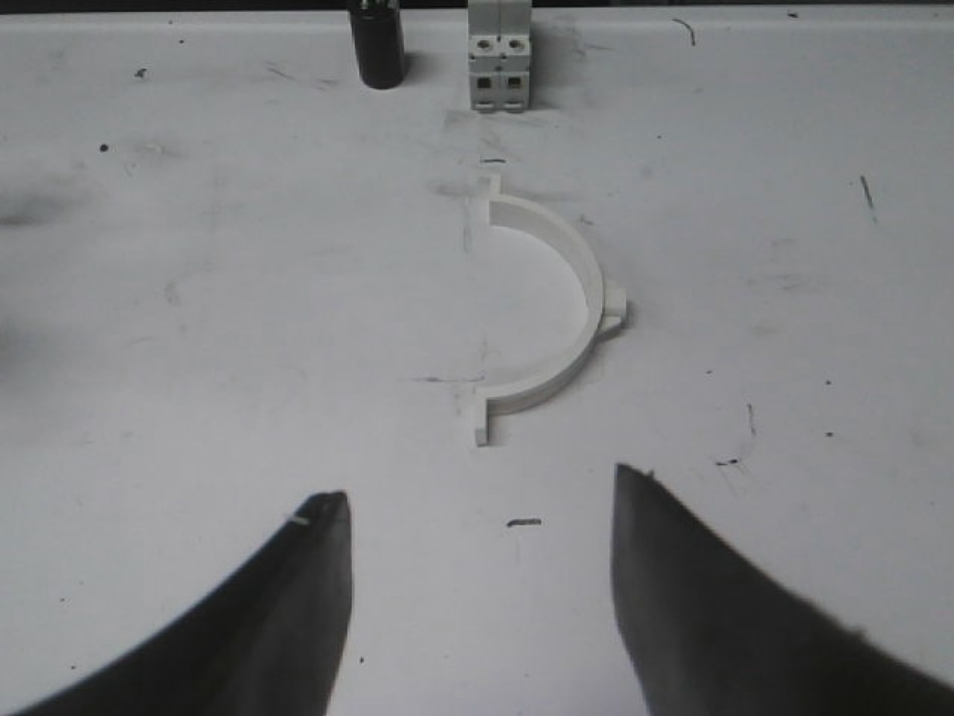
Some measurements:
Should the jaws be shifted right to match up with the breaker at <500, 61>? Yes
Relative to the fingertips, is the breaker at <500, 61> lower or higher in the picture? Higher
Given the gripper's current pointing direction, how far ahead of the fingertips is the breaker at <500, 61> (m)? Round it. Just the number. 0.35
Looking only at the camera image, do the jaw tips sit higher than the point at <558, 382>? No
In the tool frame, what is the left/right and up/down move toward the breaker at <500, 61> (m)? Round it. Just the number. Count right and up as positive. [0.01, 0.07]
